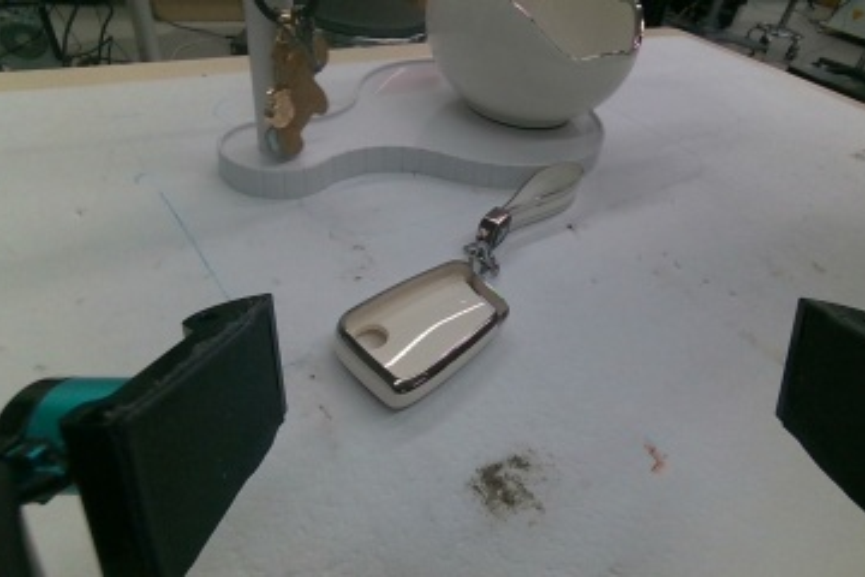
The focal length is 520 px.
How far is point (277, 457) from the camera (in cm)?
16.1
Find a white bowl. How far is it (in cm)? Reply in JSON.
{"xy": [537, 56], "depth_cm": 28.4}
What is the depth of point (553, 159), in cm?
31.2
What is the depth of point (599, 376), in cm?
20.8
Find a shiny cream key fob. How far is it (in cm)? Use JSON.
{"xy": [416, 330], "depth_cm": 19.6}
